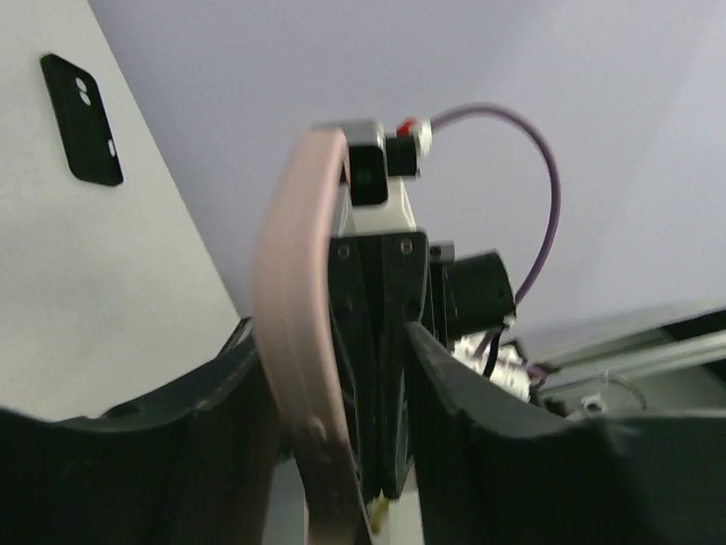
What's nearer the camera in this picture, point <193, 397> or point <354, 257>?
point <193, 397>
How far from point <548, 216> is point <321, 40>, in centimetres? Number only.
48.4
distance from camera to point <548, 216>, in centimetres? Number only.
79.6
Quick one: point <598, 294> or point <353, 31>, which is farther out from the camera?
point <598, 294>
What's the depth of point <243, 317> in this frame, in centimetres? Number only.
84.3
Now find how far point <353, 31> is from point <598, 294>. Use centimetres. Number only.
65.2
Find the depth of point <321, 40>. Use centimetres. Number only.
67.0
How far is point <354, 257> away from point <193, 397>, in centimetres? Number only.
14.4
